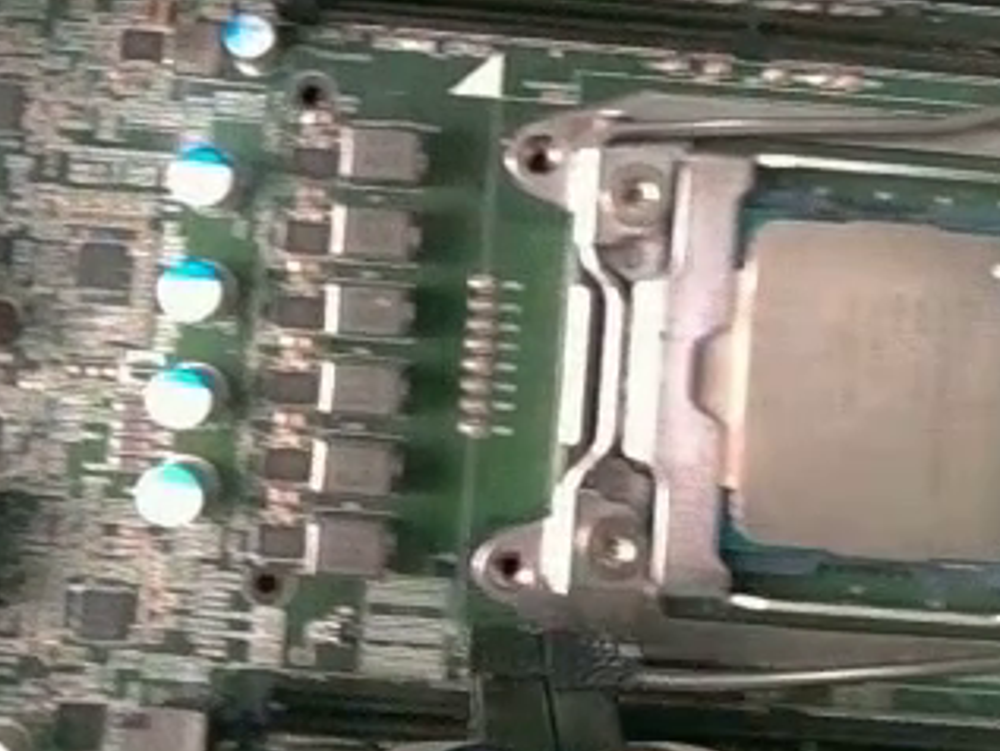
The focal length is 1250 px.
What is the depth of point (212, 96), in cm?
17.5
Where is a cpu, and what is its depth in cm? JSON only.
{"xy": [884, 389], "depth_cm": 16.5}
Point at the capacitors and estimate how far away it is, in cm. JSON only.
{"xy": [190, 279], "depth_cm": 16.3}
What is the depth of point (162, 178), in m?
0.173
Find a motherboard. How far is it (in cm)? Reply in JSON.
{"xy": [23, 377], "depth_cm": 17.0}
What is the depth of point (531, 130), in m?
0.174
